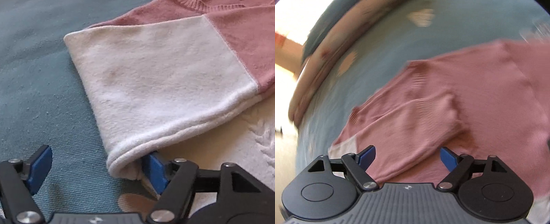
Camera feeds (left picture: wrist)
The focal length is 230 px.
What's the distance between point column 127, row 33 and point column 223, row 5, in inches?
about 5.8in

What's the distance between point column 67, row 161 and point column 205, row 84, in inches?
about 5.1in

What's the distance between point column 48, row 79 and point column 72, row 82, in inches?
about 1.0in

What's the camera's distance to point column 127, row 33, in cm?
about 22.6cm

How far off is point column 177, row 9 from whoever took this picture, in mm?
about 256mm

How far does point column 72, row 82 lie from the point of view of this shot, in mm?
about 202mm

